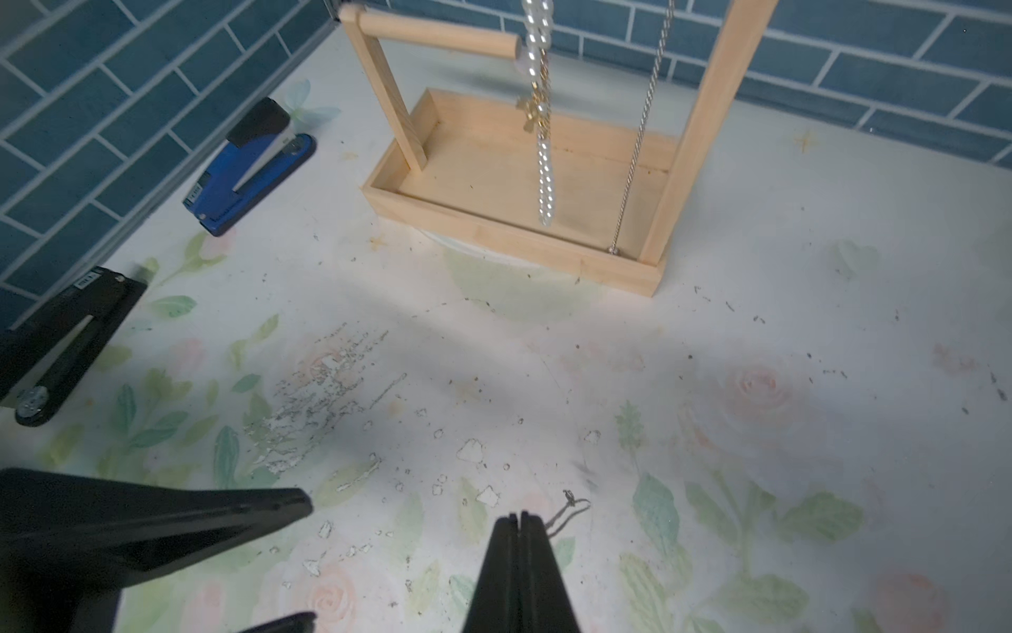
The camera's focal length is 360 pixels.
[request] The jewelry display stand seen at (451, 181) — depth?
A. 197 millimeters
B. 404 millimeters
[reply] B
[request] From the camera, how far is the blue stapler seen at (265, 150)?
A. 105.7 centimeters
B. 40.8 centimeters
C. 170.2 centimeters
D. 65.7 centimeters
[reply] B
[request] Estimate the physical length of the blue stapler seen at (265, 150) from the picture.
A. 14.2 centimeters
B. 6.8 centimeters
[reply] A
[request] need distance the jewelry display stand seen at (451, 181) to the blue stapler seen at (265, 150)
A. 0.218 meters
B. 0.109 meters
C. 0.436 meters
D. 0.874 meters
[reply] A
